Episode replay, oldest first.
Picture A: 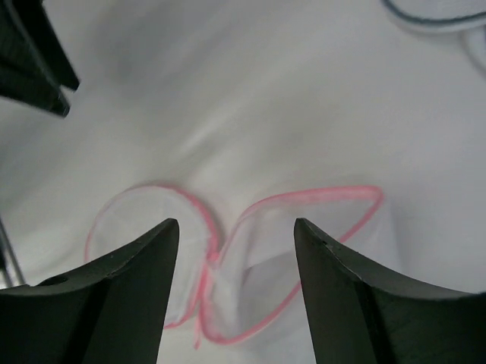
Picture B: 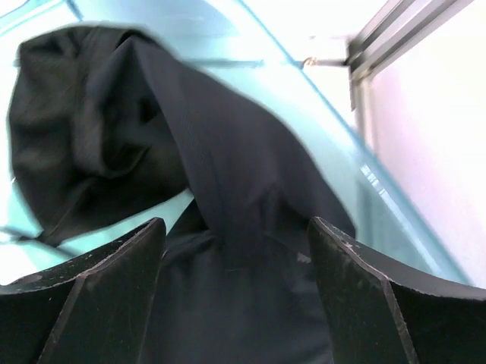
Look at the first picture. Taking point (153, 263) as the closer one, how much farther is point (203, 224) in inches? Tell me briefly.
Point (203, 224) is 9.1 inches farther back.
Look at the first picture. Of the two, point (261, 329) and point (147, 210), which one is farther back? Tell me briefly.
I think point (147, 210).
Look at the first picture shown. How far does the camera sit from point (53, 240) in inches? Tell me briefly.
Approximately 14.8 inches.
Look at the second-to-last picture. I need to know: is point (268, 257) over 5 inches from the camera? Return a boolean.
true
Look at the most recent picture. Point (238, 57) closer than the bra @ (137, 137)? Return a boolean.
false
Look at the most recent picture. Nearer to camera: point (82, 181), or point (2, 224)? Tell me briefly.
point (82, 181)
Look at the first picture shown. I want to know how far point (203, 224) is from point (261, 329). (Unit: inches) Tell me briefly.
I get 5.0 inches.
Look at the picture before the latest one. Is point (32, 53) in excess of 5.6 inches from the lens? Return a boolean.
true
